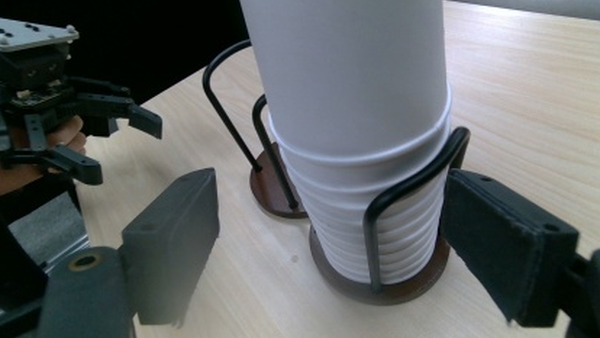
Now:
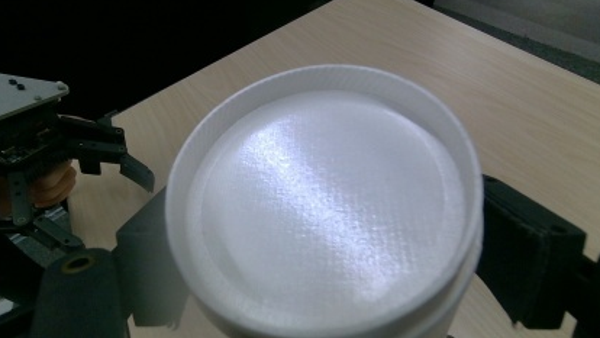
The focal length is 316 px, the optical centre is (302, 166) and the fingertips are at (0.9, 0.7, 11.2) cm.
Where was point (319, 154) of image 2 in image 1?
out of view
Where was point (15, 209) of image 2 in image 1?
[33, 139]
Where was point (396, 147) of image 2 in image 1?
out of view
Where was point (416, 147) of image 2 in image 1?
out of view
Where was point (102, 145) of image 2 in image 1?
[110, 98]
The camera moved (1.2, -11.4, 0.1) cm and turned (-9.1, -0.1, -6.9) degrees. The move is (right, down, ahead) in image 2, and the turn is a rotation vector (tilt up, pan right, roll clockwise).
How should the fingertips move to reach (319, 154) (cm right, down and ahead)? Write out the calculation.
Same point in image 1: out of view, so can't triangulate
Depth by eye ≈ 8.2 cm
Right of the camera = (x - centre x) · depth / focal length = (319 - 302) · 8.2 / 316 = 0.4 cm
Down from the camera = (y - centre y) · depth / focal length = (154 - 166) · 8.2 / 316 = -0.3 cm
From the fingertips = (right, down, depth) - fingertips = (0.4, -0.3, 8.2) - (0.9, 0.7, 11.2) = (-0.5, -1.0, -3.0) cm
Is that point where the fingertips would close? no
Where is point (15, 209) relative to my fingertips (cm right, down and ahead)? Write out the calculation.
Same point in image 1: (33, 139)
Lens distortion: small
Corrected for the turn = (33, 139) rotated by (9.1, 0.1, 6.9) degrees = (33, 54)
Shift in y = 54 - 209 = -155 px
Pixels from centre = 54 - 166 = -112 px
Depth = (focal length · move down - pixels from centre · move ahead) / shift = (316 · (-11.4) - (-112) · 0.1) / (-155) = (-3602.4 - (-11.2)) / (-155) = -3591.2 / (-155) = 23.2 cm
Right of the camera ≈ -21.3 cm
Down from the camera ≈ 3.2 cm
From the fingertips = (right, down, depth) - fingertips = (-21.3, 3.2, 23.2) - (0.9, 0.7, 11.2) = (-22.2, 2.5, 12.0) cm
Is that point where the fingertips would close? no
